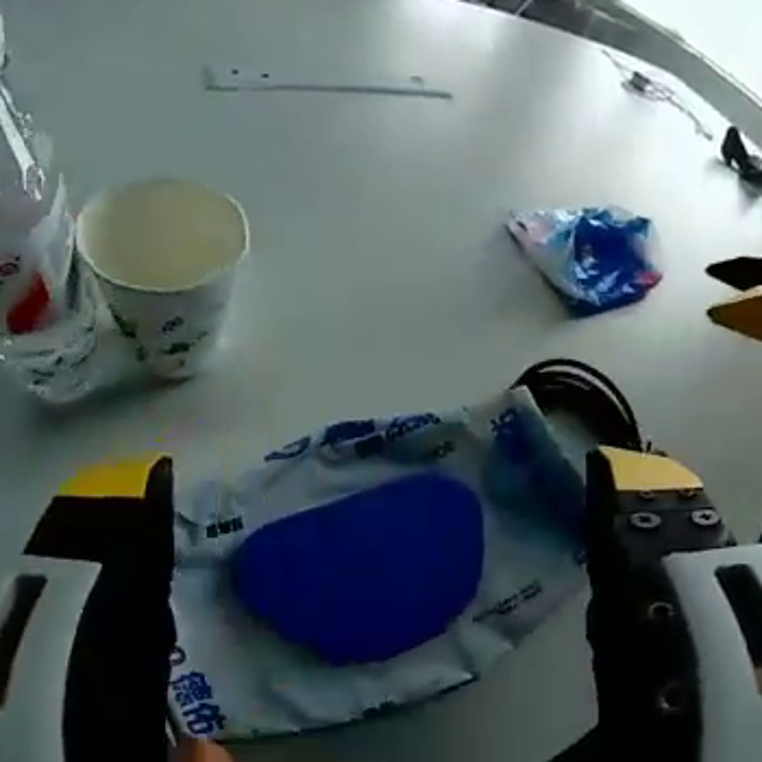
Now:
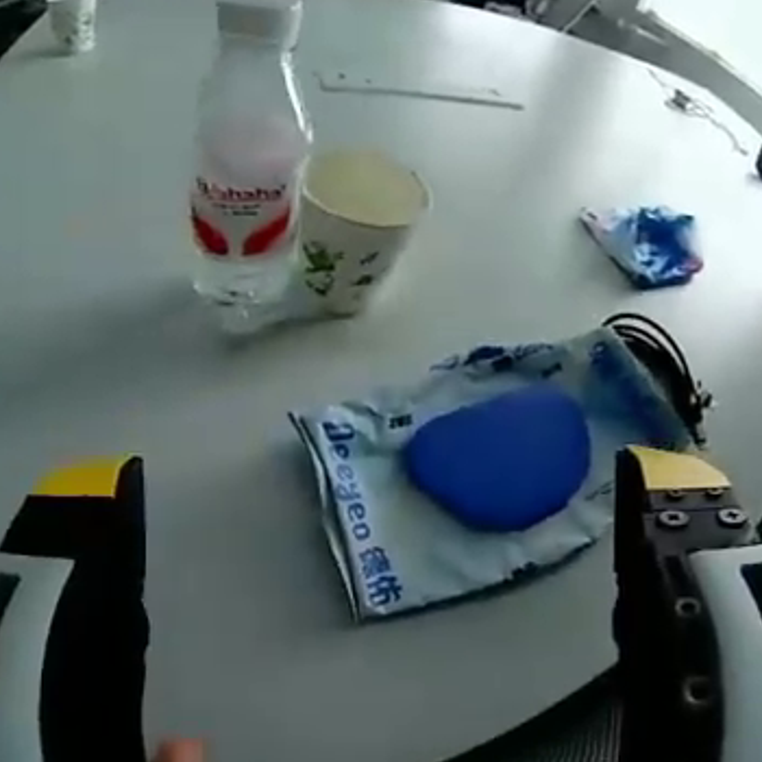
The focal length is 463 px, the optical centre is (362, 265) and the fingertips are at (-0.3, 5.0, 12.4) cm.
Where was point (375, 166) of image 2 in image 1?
[182, 206]
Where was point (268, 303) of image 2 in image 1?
[84, 371]
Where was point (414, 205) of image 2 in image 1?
[228, 254]
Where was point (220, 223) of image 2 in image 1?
out of view
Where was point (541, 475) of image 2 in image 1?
[415, 591]
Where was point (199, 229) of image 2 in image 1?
out of view
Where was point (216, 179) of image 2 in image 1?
out of view
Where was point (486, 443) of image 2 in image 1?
[343, 552]
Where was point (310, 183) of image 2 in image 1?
[88, 239]
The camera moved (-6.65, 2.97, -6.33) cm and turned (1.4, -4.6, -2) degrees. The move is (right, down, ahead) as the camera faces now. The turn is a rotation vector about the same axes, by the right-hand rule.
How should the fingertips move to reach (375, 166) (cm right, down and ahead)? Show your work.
In image 1: (182, 206)
Lens distortion: small
Without the rotation = (182, 206) rotated by (-1.4, 4.6, 2) degrees = (226, 213)
Shift in x = 226 − 375 = -149 px
Pixels from centre = 226 − 362 = -136 px
Depth = (focal length × move right − pixels from centre × move ahead) / shift = (463 × (-6.65) − (-136) × (-6.33)) / (-149) = (-3078.95 − 860.88) / (-149) = -3939.83 / (-149) = 26.4 cm
Right of the camera = (x − centre x) × depth / focal length = (375 − 362) × 26.4 / 463 = 0.7 cm
Down from the camera = (y − centre y) × depth / focal length = (166 − 265) × 26.4 / 463 = -5.6 cm
Offset = (right, down, depth) − fingertips = (0.7, -5.6, 26.4) − (-0.3, 5.0, 12.4) = (1.0, -10.6, 14.0) cm
Between the fingers? no
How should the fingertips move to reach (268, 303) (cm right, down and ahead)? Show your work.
In image 1: (84, 371)
Lens distortion: too large to triangulate
Depth ≈ 25.5 cm
Right of the camera = (x − centre x) × depth / focal length = (268 − 362) × 25.5 / 463 = -5.2 cm
Down from the camera = (y − centre y) × depth / focal length = (303 − 265) × 25.5 / 463 = 2.1 cm
Offset = (right, down, depth) − fingertips = (-5.2, 2.1, 25.5) − (-0.3, 5.0, 12.4) = (-4.9, -2.9, 13.1) cm
Between the fingers? no
